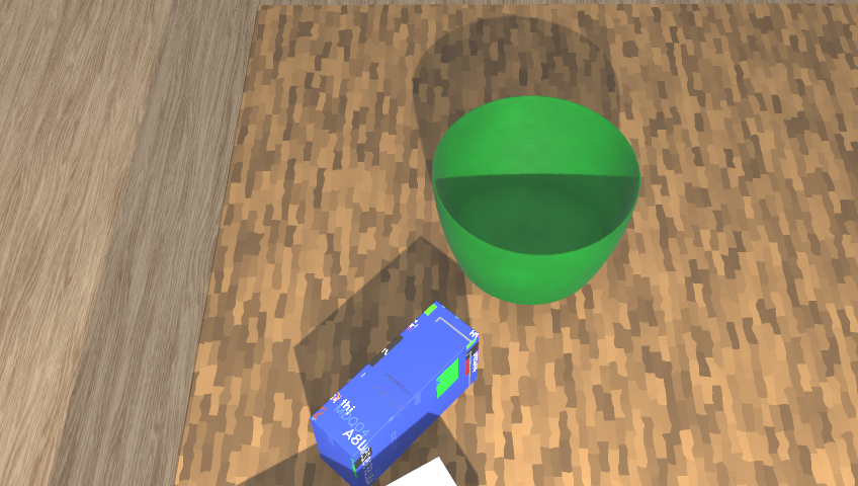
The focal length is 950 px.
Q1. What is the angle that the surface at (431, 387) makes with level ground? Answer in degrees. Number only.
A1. 89

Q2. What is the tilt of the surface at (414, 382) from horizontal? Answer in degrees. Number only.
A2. 0

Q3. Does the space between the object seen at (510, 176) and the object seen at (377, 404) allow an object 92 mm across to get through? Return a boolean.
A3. False

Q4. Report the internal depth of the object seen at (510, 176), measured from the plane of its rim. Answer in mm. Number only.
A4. 110

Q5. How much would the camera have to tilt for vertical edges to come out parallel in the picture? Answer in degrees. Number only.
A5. 54

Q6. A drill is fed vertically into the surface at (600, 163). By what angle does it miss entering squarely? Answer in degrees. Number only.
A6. 80

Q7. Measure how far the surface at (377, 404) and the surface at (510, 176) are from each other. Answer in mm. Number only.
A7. 343

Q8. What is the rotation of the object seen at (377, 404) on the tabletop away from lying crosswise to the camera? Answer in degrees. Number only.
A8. 47

